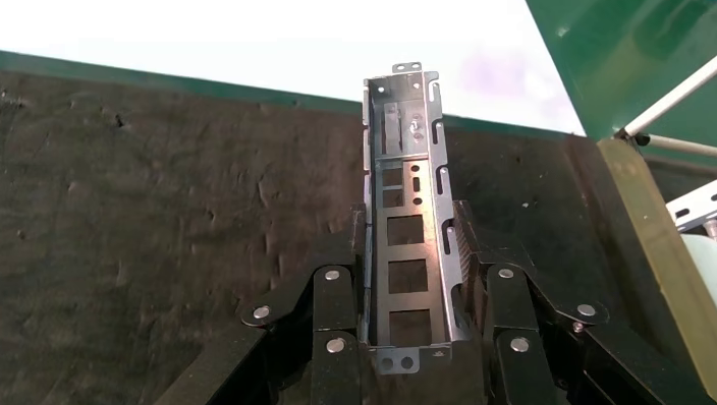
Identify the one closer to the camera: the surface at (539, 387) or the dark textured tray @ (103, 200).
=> the surface at (539, 387)
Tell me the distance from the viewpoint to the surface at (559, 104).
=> 0.528 meters
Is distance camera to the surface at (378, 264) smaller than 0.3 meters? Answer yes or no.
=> yes
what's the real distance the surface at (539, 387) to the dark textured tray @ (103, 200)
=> 0.164 meters
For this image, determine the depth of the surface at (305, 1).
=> 0.447 meters
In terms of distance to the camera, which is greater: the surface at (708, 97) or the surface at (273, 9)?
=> the surface at (708, 97)
